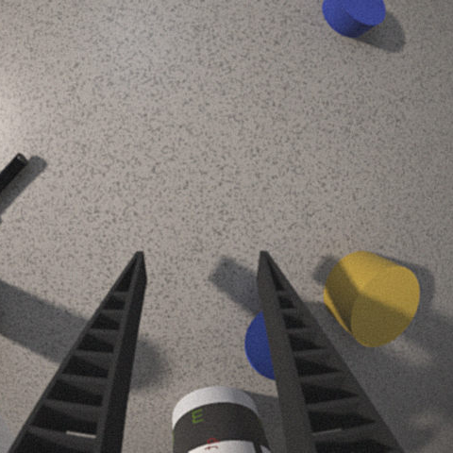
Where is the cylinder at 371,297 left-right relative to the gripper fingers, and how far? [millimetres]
right: 81
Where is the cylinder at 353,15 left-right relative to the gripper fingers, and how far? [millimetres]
right: 77
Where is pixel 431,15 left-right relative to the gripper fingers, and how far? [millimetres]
right: 159
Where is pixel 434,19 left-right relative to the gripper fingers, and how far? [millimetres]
right: 161
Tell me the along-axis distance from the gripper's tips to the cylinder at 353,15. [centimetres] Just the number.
5.8
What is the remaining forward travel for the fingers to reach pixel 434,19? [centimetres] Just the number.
9.6
